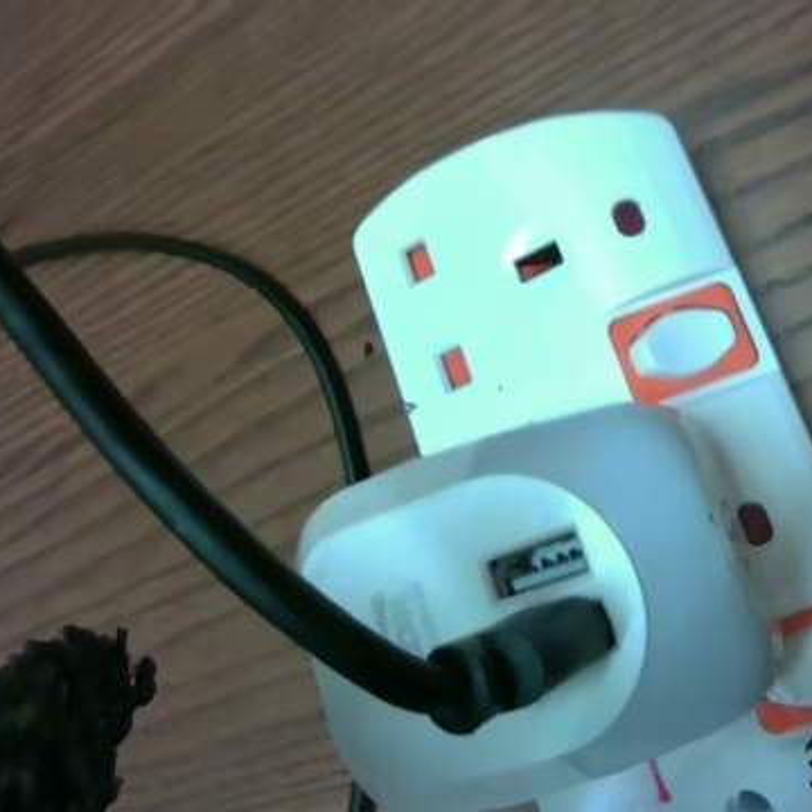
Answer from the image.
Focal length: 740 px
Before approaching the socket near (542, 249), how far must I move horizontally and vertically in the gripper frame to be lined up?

0.9 cm to the right / 4.2 cm up.

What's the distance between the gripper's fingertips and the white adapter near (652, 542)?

Roughly 2.8 cm.

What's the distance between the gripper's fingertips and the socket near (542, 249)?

Roughly 7.2 cm.

